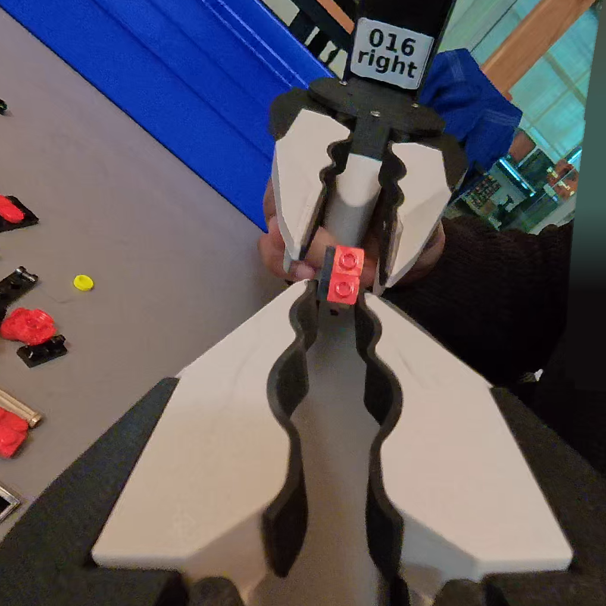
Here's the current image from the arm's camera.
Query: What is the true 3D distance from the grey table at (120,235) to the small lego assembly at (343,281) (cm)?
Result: roughly 18.7 centimetres
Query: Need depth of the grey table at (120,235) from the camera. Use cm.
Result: roughly 28.2 centimetres
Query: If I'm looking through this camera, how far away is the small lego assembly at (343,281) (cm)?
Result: roughly 13.5 centimetres
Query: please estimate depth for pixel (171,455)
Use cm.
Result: roughly 7.9 centimetres
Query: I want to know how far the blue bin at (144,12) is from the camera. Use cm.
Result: roughly 34.7 centimetres
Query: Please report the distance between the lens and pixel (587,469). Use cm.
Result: roughly 7.1 centimetres
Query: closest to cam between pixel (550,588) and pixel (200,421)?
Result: pixel (550,588)
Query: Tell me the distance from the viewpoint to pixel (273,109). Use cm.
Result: roughly 22.4 centimetres
